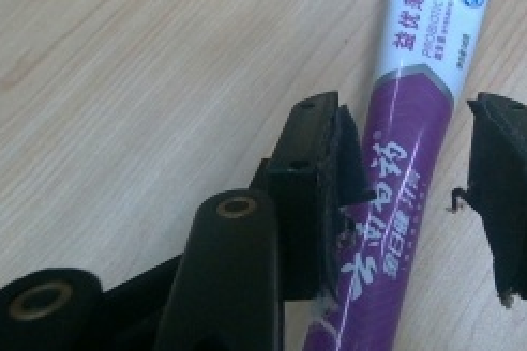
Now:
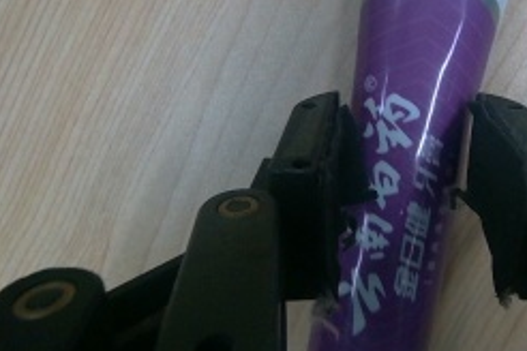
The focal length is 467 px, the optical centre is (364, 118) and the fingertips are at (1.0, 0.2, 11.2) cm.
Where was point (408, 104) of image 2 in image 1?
[400, 149]
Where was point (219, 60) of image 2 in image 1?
[260, 121]
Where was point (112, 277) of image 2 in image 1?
[120, 277]
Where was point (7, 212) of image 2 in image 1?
[54, 219]
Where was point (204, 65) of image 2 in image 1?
[249, 122]
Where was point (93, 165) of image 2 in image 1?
[143, 185]
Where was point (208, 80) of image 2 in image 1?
[250, 133]
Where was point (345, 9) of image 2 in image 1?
[357, 96]
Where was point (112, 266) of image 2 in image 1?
[137, 269]
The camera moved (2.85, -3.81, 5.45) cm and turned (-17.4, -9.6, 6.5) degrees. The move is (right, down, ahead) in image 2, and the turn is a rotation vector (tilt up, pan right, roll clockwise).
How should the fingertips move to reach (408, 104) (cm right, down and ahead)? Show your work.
In image 1: (400, 149)
Lens distortion: small
Corrected for the turn = (400, 149) rotated by (17.4, 9.6, -6.5) degrees = (478, -5)
Parallax in y = -5 − 104 = -109 px
Pixels from centre = -5 − 118 = -123 px
Depth = (focal length × move down − pixels from centre × move ahead) ÷ parallax = (467 × (-3.81) − (-123) × 5.45) ÷ (-109) = (-1779.27 − (-670.35)) ÷ (-109) = -1108.92 ÷ (-109) = 10.2 cm
Right of the camera = (x − centre x) × depth ÷ focal length = (408 − 364) × 10.2 ÷ 467 = 1.0 cm
Down from the camera = (y − centre y) × depth ÷ focal length = (104 − 118) × 10.2 ÷ 467 = -0.3 cm
From the fingertips = (right, down, depth) − fingertips = (1.0, -0.3, 10.2) − (1.0, 0.2, 11.2) = (0.0, -0.5, -1.0) cm
Would the fingertips close on that exact spot? yes
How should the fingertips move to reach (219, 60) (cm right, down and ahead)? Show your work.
In image 1: (260, 121)
Lens distortion: small
Corrected for the turn = (260, 121) rotated by (17.4, 9.6, -6.5) degrees = (330, -16)
Parallax in x = 330 − 219 = 111 px
Pixels from centre = 330 − 364 = -34 px
Depth = (focal length × move right − pixels from centre × move ahead) ÷ parallax = (467 × 2.85 − (-34) × 5.45) ÷ 111 = (1330.95 − (-185.3)) ÷ 111 = 1516.25 ÷ 111 = 13.7 cm
Right of the camera = (x − centre x) × depth ÷ focal length = (219 − 364) × 13.7 ÷ 467 = -4.3 cm
Down from the camera = (y − centre y) × depth ÷ focal length = (60 − 118) × 13.7 ÷ 467 = -1.7 cm
From the fingertips = (right, down, depth) − fingertips = (-4.3, -1.7, 13.7) − (1.0, 0.2, 11.2) = (-5.3, -1.9, 2.5) cm
Would the fingertips close on that exact spot? no
